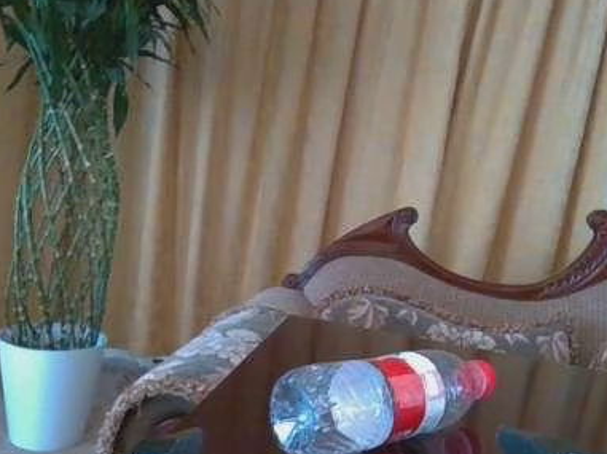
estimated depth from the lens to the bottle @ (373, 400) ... 41.8 cm
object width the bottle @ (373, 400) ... 6.0 cm
